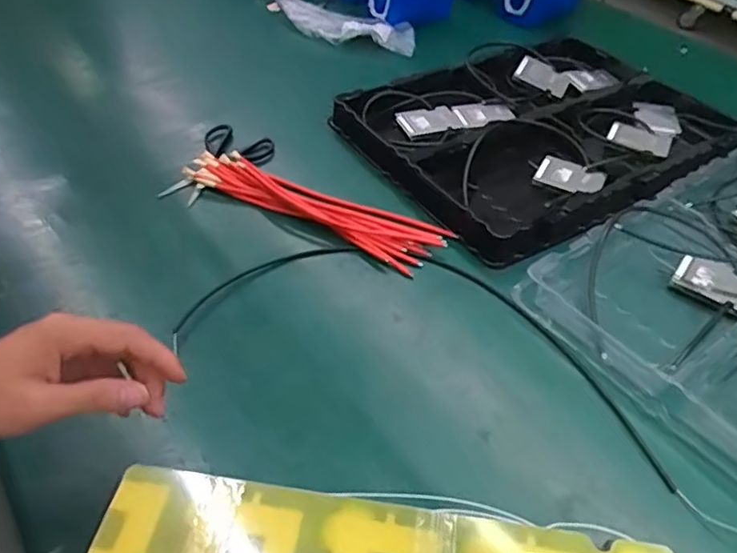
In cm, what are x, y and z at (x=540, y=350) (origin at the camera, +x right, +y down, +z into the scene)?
(15.9, 6.9, 56.2)

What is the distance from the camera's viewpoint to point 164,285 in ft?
1.912

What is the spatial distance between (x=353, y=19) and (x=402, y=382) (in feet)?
2.247

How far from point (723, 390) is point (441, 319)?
256mm

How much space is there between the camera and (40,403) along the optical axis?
34.4 centimetres

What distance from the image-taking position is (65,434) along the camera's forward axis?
457mm

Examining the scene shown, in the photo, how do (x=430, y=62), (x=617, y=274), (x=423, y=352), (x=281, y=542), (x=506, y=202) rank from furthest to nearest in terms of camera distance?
(x=430, y=62), (x=506, y=202), (x=617, y=274), (x=423, y=352), (x=281, y=542)

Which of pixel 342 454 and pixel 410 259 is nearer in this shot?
pixel 342 454

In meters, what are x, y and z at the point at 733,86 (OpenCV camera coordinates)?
(0.696, -0.363, 1.162)

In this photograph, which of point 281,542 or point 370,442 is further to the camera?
point 370,442

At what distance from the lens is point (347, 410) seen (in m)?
0.513

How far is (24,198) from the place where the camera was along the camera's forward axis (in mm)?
678

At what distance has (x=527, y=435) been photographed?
0.500 metres

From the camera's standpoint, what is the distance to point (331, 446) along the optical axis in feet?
1.621

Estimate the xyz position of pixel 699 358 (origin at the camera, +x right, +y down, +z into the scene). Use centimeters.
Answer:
(29.3, 7.3, 53.7)

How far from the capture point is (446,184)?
2.517 feet

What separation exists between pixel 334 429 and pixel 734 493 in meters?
0.317

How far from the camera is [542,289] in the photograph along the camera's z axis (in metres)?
0.595

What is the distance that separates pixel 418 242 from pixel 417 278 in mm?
44

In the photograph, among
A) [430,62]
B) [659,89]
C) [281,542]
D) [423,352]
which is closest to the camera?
[281,542]

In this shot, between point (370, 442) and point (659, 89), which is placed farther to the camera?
point (659, 89)

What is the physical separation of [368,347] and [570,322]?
0.643ft

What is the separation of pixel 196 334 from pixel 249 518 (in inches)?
10.94
